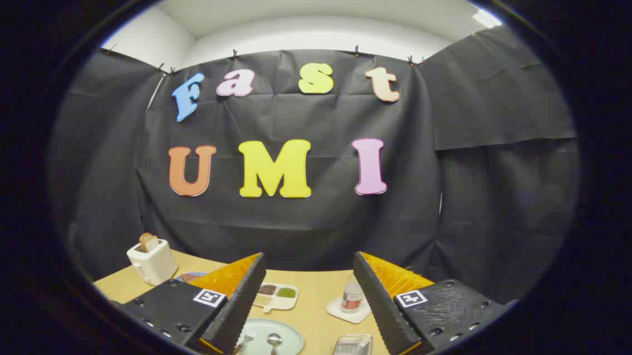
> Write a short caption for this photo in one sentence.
A robot gripper reaches over a table set with breakfast items in front of a black curtain.
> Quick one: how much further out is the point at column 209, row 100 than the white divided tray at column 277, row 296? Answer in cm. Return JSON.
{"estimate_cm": 31.3}
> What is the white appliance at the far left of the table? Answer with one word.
Toaster
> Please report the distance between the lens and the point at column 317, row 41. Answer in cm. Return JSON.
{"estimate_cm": 82.2}
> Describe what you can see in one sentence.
Between my two gripper jaws, I see a light wooden table with a toaster, a plate, a divided tray and a small bottle, with colourful letters reading "Fast UMI" on a black curtain behind it.
